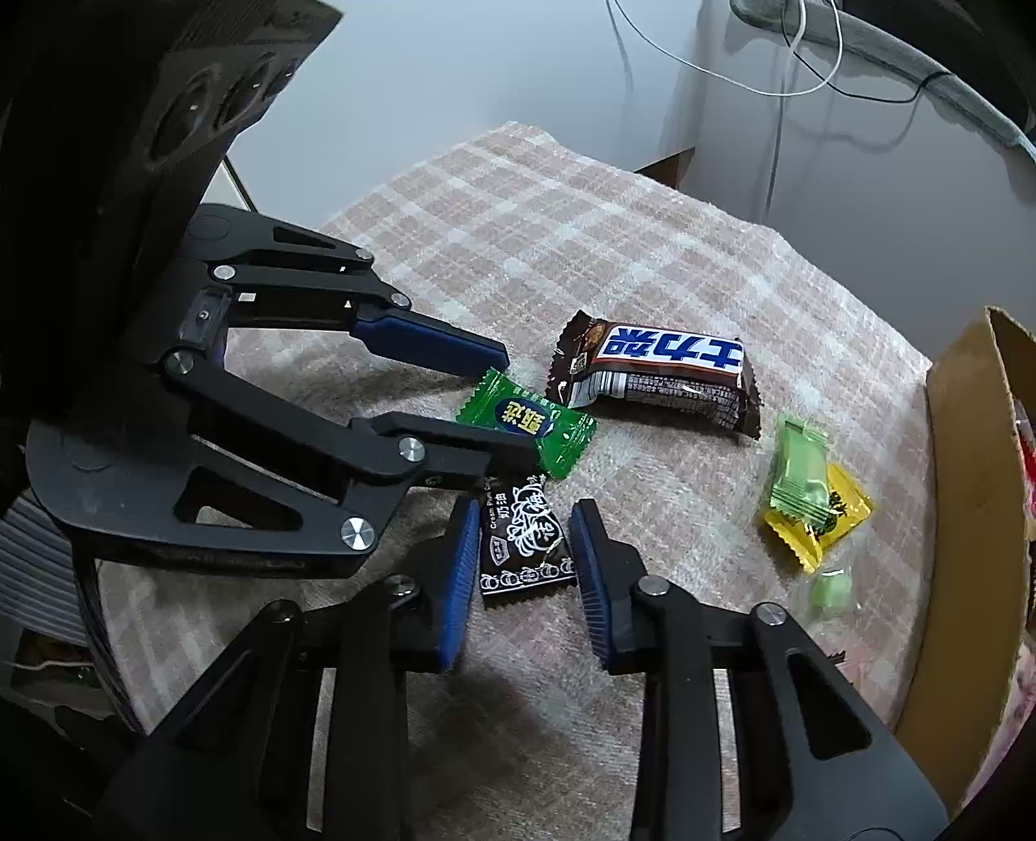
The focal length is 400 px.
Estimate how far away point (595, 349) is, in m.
0.141
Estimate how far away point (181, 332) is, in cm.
6.8
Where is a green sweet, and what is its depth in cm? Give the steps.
Position in the image: (498, 404)
Edges: (475, 390), (581, 452)
Size in pixels = √((581 - 475)² + (452 - 390)²) = 123 px
Physical size ≈ 4.5 cm
Depth = focal length · physical size / size in pixels = 400 · 4.5 / 123 = 14.6 cm
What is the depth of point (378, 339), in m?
0.126
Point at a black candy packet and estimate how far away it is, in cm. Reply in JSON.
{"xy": [526, 559], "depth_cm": 11.3}
